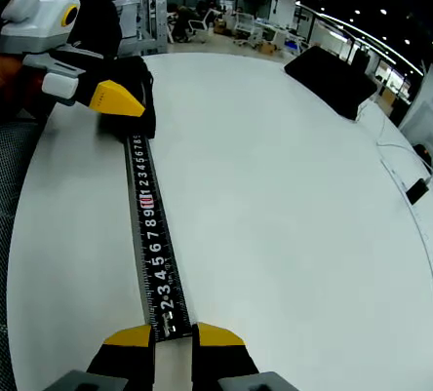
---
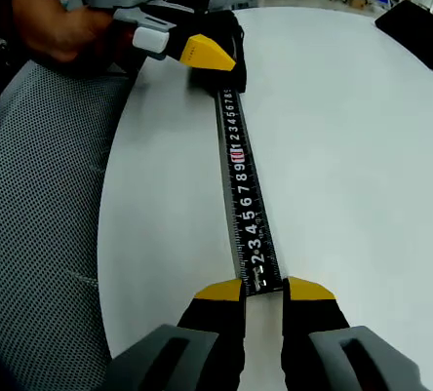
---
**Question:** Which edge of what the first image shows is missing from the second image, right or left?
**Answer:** Right

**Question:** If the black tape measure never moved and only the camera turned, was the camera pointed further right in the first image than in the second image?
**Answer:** Yes

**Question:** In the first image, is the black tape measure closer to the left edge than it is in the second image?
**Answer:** Yes

